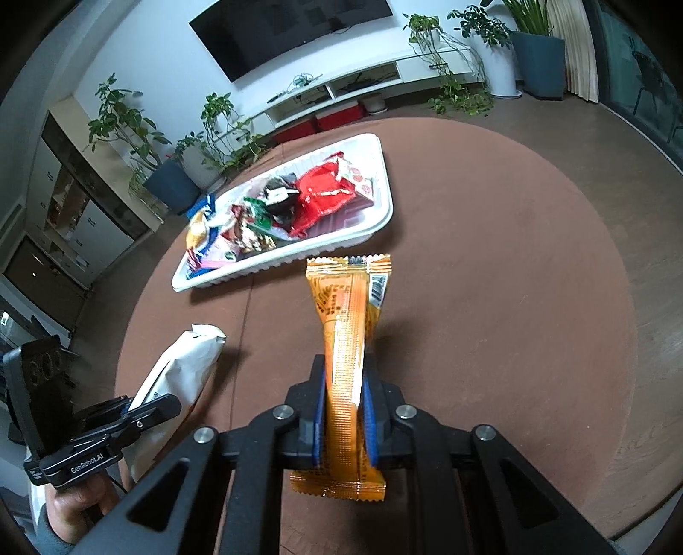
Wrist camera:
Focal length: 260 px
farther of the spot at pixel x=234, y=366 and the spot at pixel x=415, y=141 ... The spot at pixel x=415, y=141.
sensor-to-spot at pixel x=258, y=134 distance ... 168.0 centimeters.
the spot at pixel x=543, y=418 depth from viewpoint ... 10.6 centimeters.
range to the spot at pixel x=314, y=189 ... 24.4 centimeters.
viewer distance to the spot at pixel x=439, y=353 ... 15.7 centimeters.
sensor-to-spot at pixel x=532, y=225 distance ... 17.4 centimeters.
